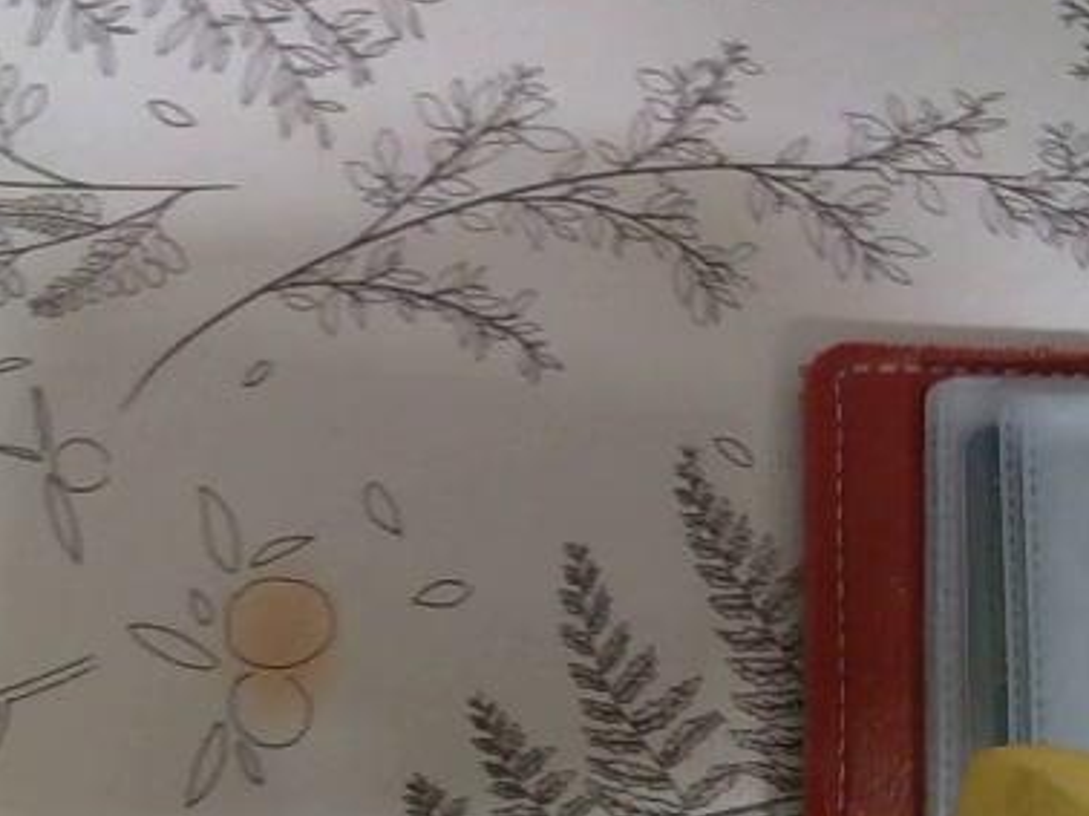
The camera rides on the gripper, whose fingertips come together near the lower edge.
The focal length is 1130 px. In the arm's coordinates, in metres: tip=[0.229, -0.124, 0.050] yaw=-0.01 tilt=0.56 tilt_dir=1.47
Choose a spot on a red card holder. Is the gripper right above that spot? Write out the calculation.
Red card holder: pixel (865, 393)
Spot straight below the gripper: (462, 709)
Error right in the picture ≈ 0.050 m
Error up in the picture ≈ 0.036 m
Picture right, in the arm's axes = (cos(yaw), sin(yaw)) = (cos(-0.01), sin(-0.01)) = (1.000, -0.010)
Picture up, in the arm's axes = (-sin(yaw), cos(yaw)) = (0.010, 1.000)
Move = error right × picture right + error up × picture up = 0.050 × (1.000, -0.010) + 0.036 × (0.010, 1.000) = (0.050, 0.035) m
Goal = tip + move = (0.229, -0.124) + (0.050, 0.035) = (0.279, -0.089) m
Length of the move = √(0.050² + 0.035²) = 0.061 m
Lined up (within 0.02 m)? 0.061 ≥ 0.02, so no
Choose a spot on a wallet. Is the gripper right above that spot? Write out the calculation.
Wallet: pixel (1058, 454)
Spot straight below the gripper: (462, 709)
Error right in the picture ≈ 0.074 m
Error up in the picture ≈ 0.029 m
Picture right, in the arm's axes = (cos(yaw), sin(yaw)) = (cos(-0.01), sin(-0.01)) = (1.000, -0.010)
Picture up, in the arm's axes = (-sin(yaw), cos(yaw)) = (0.010, 1.000)
Move = error right × picture right + error up × picture up = 0.074 × (1.000, -0.010) + 0.029 × (0.010, 1.000) = (0.074, 0.028) m
Goal = tip + move = (0.229, -0.124) + (0.074, 0.028) = (0.303, -0.096) m
Length of the move = √(0.074² + 0.028²) = 0.079 m
Lined up (within 0.02 m)? 0.079 ≥ 0.02, so no
